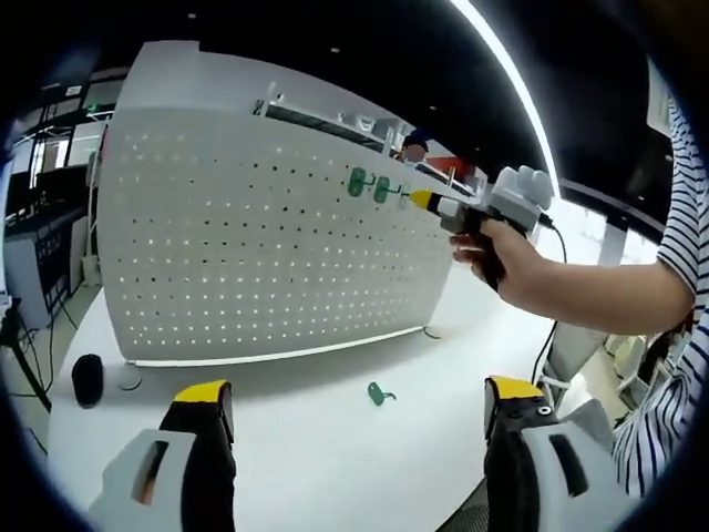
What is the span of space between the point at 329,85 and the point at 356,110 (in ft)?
1.743

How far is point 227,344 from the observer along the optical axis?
32.0 cm

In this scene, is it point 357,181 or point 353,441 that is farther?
point 357,181

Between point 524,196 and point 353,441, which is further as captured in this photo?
point 353,441

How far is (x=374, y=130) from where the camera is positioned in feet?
8.432

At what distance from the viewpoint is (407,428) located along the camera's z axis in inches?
11.70

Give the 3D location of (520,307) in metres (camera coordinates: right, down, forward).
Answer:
(0.177, 0.037, 0.207)

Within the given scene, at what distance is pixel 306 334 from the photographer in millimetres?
402

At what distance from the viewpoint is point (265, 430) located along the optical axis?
24.1cm

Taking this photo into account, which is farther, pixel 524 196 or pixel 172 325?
pixel 172 325

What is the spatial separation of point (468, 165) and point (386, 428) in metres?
5.122

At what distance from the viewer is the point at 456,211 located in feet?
0.836

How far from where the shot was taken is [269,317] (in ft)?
1.140

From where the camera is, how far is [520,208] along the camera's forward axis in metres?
0.208

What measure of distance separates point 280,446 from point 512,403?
0.276m

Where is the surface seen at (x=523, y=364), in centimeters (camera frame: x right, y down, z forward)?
(48.6, 26.4, 51.7)

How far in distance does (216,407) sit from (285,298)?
28.6cm

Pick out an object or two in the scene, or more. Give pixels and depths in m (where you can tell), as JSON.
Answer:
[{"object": "white table", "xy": [321, 466], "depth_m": 0.213}, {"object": "white pegboard plate", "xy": [255, 244], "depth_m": 0.293}, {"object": "cable", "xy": [538, 367]}, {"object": "striped sleeve", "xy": [676, 222]}]
